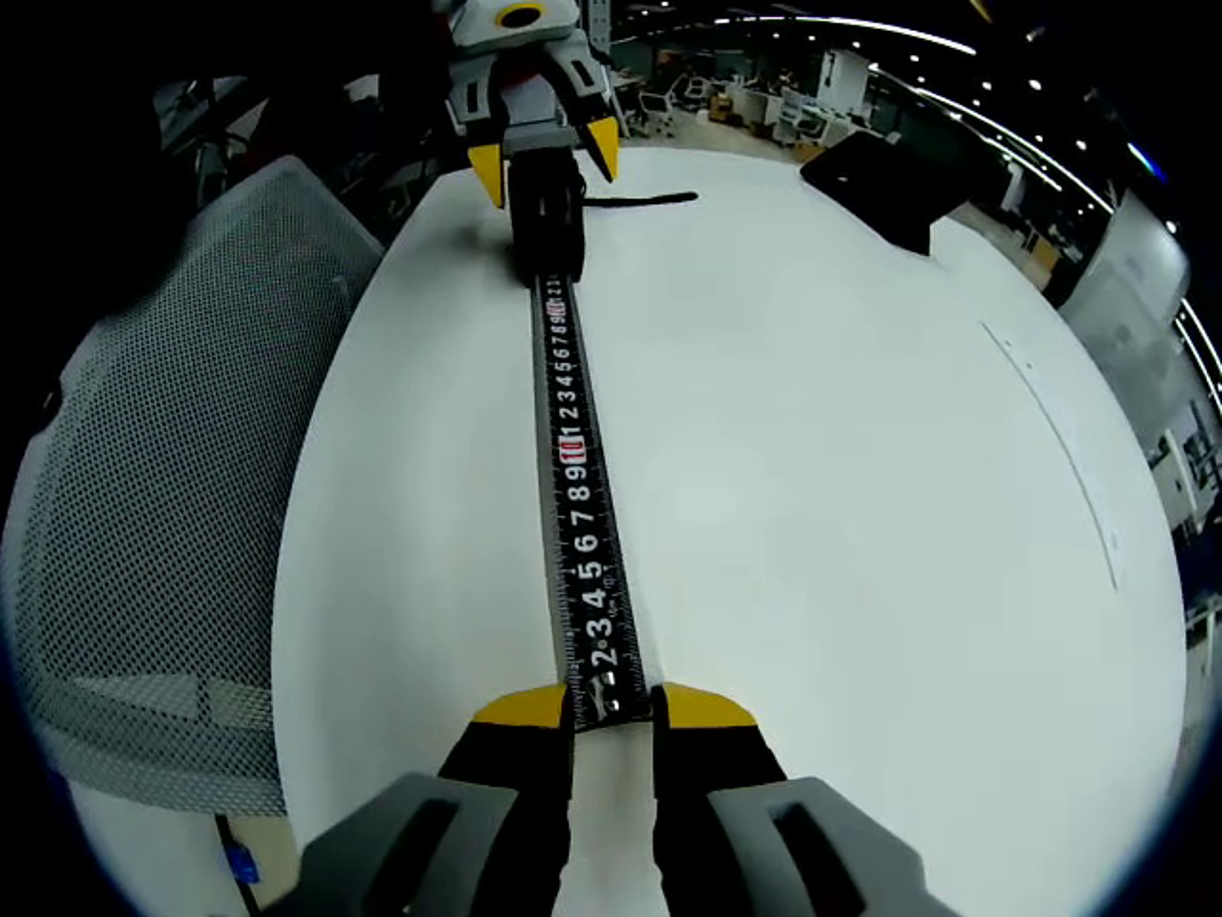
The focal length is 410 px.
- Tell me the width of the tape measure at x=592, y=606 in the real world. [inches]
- I'd put it at 1.0 in.
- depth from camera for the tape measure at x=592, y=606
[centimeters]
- Roughly 12.6 cm.
